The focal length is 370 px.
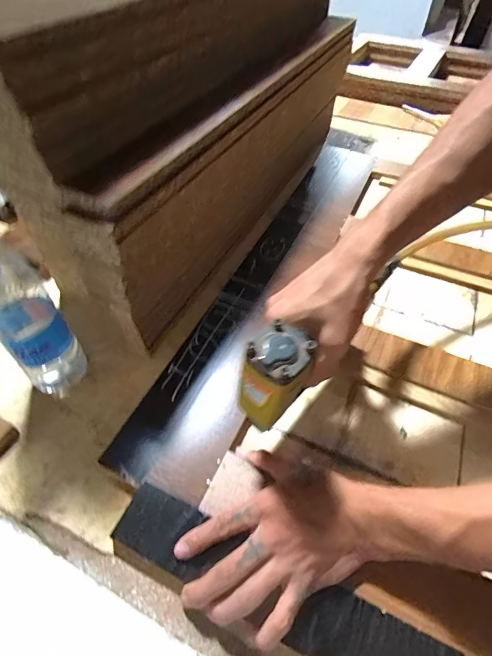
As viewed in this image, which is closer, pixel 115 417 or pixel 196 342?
pixel 115 417

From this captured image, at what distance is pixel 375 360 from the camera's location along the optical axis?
461 millimetres

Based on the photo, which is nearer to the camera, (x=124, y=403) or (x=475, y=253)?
(x=124, y=403)

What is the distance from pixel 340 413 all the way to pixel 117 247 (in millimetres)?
296

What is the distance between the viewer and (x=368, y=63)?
125.5 centimetres

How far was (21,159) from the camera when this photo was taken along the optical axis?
0.320 metres

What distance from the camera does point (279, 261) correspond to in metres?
0.580

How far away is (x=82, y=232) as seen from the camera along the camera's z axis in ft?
1.107

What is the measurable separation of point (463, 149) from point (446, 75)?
117.9 cm

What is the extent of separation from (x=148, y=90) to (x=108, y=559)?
1.509 feet

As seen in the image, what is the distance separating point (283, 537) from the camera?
0.983 feet

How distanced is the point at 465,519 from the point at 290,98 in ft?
1.947

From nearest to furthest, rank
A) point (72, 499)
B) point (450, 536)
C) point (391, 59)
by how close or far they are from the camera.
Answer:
1. point (450, 536)
2. point (72, 499)
3. point (391, 59)

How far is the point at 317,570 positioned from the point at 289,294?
0.222 m

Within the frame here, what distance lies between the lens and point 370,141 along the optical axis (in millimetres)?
893

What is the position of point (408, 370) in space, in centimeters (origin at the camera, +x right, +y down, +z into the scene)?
(19.6, 5.1, 45.0)

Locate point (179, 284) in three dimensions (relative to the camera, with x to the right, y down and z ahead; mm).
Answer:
(-87, -56, 479)

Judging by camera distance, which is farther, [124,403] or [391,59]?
[391,59]

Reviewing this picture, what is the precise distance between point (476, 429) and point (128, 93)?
1.662 ft

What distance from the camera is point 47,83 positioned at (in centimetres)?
28.2

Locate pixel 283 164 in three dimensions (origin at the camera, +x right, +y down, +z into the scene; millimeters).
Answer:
(69, -303, 683)

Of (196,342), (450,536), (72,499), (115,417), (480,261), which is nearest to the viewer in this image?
(450,536)

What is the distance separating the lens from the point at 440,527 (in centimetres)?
27.1
